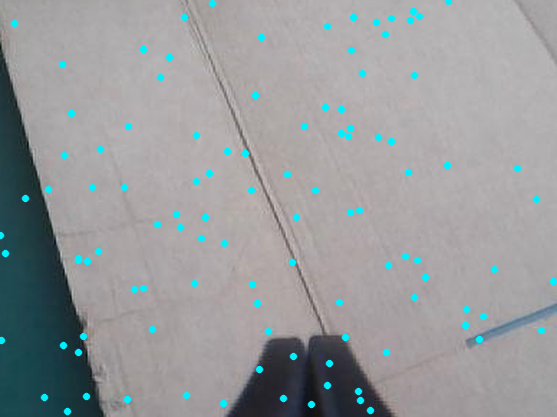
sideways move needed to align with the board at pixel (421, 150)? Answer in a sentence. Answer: The left/right displacement of the board at pixel (421, 150) relative to the tool tip is 61 mm to the right.
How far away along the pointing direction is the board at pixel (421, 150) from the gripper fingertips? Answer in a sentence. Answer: Along where the gripper points, the separation between its tips and the board at pixel (421, 150) is 240 mm.
